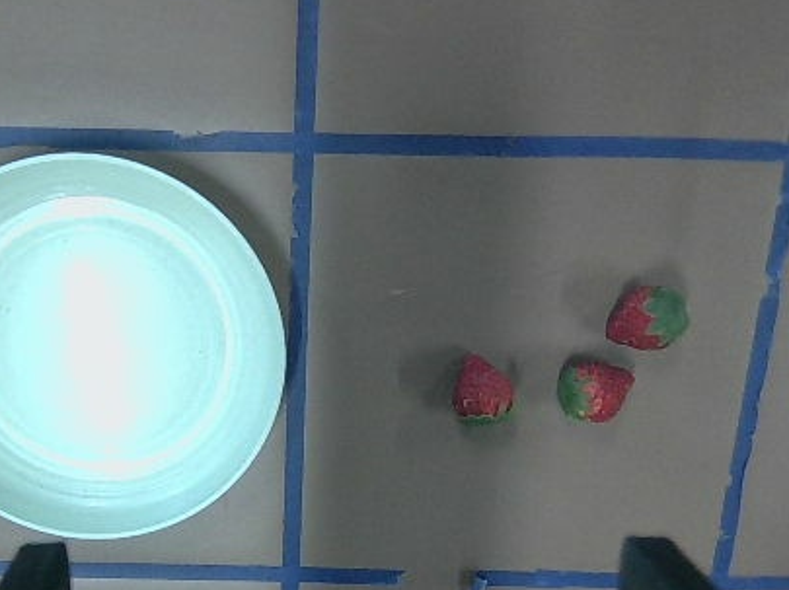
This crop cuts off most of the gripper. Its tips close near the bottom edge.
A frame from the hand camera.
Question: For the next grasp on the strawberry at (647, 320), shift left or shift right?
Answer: Right

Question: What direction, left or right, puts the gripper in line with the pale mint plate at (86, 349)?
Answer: Left

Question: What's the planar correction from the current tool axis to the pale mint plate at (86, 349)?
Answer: 11.6 cm to the left, then 2.7 cm down

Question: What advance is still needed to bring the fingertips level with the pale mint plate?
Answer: Roughly 30.5 cm

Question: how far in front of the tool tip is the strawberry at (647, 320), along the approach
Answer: Roughly 28.4 cm

